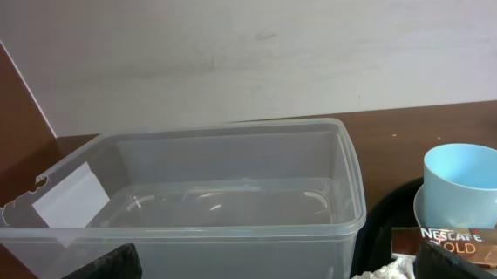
The separation between the fingertips and the light blue cup measures 27cm.
